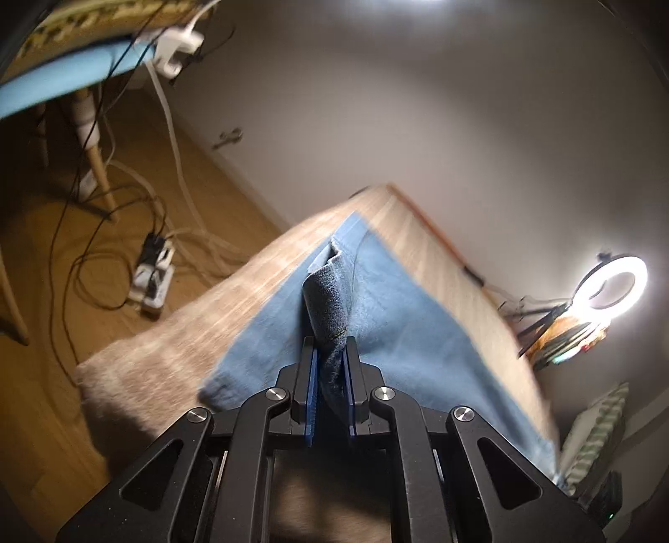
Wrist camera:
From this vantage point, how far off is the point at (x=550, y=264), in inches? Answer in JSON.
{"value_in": 18.9}
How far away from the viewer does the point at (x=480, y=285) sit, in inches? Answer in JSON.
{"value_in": 21.0}
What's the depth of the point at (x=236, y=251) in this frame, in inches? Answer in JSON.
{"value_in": 23.7}
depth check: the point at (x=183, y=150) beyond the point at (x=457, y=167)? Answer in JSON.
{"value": true}
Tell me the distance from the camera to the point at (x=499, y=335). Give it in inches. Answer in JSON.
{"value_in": 17.9}
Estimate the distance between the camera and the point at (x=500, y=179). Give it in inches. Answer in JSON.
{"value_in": 18.2}
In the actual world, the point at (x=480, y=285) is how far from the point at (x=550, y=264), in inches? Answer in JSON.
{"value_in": 8.8}
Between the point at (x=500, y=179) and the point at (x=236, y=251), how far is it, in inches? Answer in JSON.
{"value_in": 25.5}
